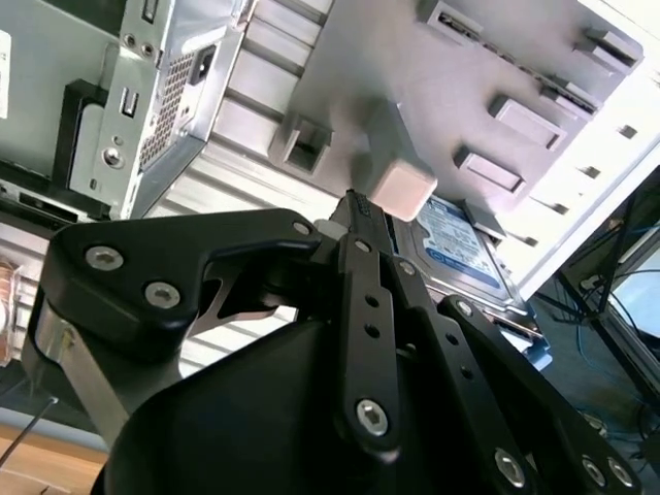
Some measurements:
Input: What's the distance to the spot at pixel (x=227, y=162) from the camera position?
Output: 0.36 metres.
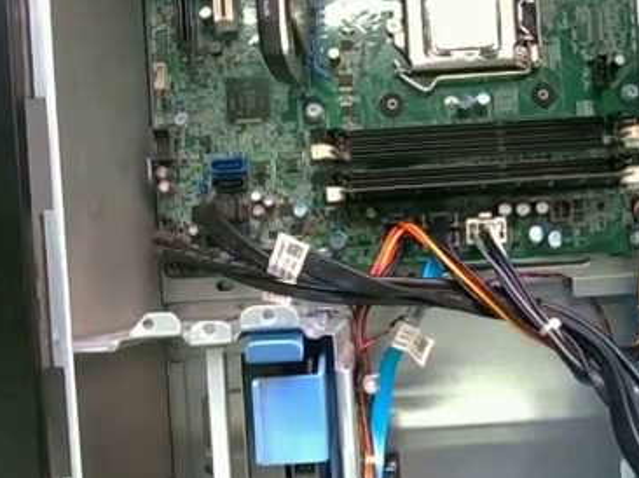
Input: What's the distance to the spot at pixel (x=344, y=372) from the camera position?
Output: 0.22 metres.
